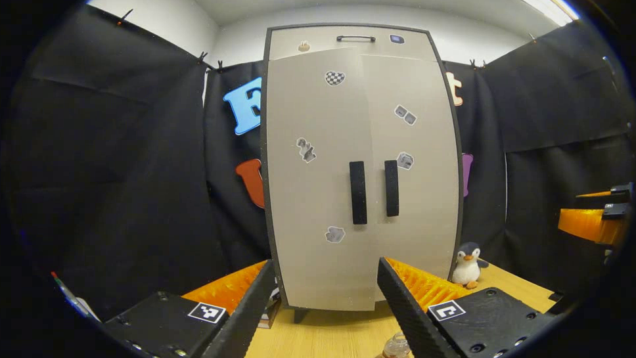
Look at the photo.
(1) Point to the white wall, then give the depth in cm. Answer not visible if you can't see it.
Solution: (471, 38), 114.8 centimeters
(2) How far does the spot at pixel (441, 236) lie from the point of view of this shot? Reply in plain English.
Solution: The range from the camera to the spot at pixel (441, 236) is 46.2 centimeters.
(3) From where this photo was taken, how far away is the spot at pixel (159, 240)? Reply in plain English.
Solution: From the viewpoint of this photo, the spot at pixel (159, 240) is 66.6 centimeters away.
